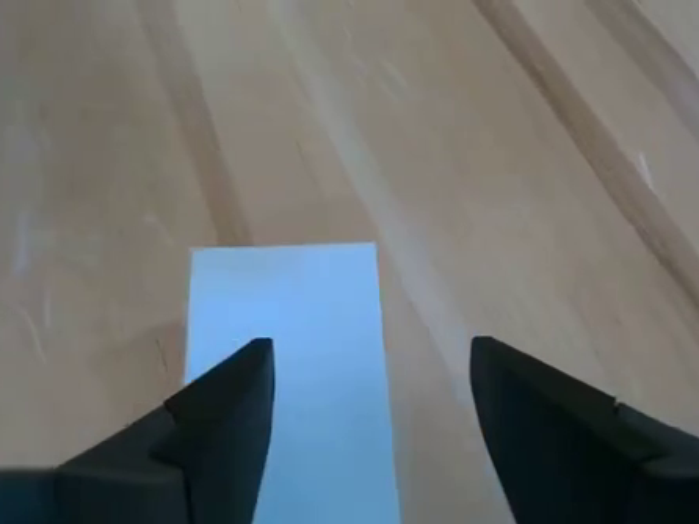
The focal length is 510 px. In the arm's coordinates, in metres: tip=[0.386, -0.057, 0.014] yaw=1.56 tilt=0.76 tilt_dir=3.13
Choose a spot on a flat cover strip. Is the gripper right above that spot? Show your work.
Flat cover strip: pixel (290, 339)
Where the gripper would land: (366, 392)
Error right in the picture ≈ -0.020 m
Error up in the picture ≈ 0.014 m
Picture right, in the arm's axes = (cos(yaw), sin(yaw)) = (cos(1.56), sin(1.56)) = (0.011, 1.000)
Picture up, in the arm's axes = (-sin(yaw), cos(yaw)) = (-1.000, 0.011)
Move = error right * picture right + error up * picture up = -0.020 * (0.011, 1.000) + 0.014 * (-1.000, 0.011) = (-0.014, -0.020) m
Goal = tip + move = (0.386, -0.057) + (-0.014, -0.020) = (0.372, -0.077) m
Distance to move = sqrt((-0.014)^2 + (-0.020)^2) = 0.024 m
Lined up (within 0.02 m)? 0.024 >= 0.02, so no
